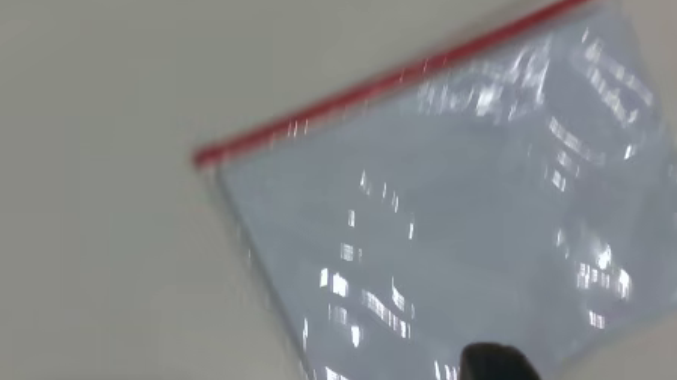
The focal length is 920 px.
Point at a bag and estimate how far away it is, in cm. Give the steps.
Location: (469, 219)
Edges: (274, 308), (667, 128)
Size in the image = √((667 − 274)² + (308 − 128)²) = 432 px
Physical size ≈ 27.6 cm
Distance = focal length × physical size / size in the image = 920 × 27.6 / 432 = 58.8 cm
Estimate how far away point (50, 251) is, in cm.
52.4
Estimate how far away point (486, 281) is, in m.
0.554
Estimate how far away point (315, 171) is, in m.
0.552
